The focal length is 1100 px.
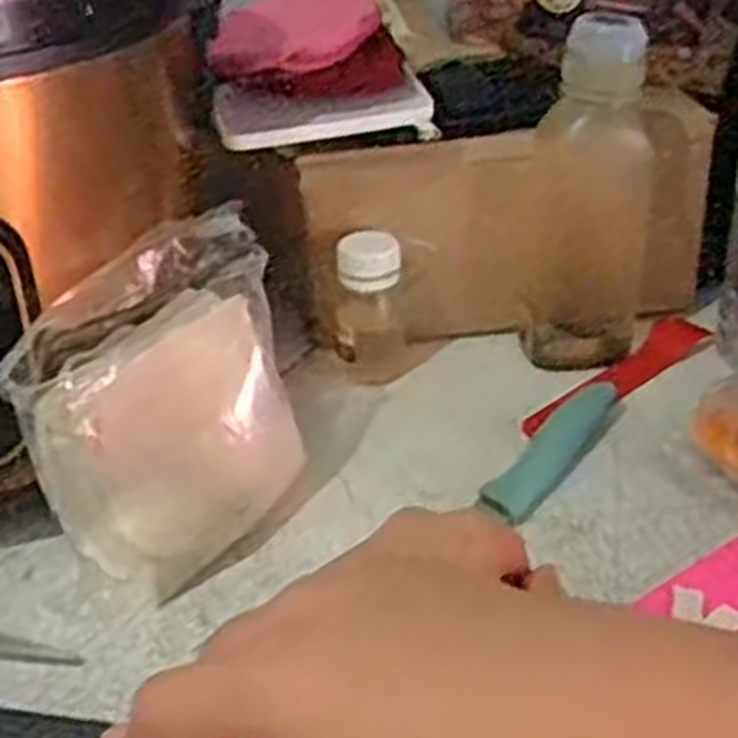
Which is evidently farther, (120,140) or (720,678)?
(120,140)

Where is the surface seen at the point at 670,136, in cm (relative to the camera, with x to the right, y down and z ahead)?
(16.8, -13.0, 59.9)

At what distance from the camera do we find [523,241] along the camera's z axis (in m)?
0.595

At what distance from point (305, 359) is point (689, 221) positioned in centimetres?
23.1

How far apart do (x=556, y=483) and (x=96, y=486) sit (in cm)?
20.6

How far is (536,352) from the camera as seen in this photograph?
61.7 cm

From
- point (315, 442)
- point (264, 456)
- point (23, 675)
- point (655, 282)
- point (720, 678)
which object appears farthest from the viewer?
point (655, 282)

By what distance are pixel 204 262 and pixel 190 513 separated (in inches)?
4.25

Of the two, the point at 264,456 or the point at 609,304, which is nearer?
the point at 264,456

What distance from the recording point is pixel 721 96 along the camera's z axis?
0.618m

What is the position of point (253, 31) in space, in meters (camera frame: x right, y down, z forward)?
(-0.056, -0.164, 0.531)

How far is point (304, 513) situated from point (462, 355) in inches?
6.00

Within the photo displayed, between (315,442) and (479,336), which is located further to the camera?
(479,336)

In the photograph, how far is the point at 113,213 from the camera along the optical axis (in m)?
0.466

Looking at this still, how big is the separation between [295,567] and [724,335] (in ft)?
0.941

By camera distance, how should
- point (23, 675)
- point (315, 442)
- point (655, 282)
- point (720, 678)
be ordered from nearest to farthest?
point (720, 678), point (23, 675), point (315, 442), point (655, 282)

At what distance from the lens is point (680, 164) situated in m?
0.602

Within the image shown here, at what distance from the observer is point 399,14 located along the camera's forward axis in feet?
2.166

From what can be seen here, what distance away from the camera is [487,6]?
1.989ft

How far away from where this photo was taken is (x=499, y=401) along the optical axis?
0.582 m

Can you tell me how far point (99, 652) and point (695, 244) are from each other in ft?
1.274

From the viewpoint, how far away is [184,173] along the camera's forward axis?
0.499 m

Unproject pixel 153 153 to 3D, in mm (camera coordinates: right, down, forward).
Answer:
(-92, -93, 475)
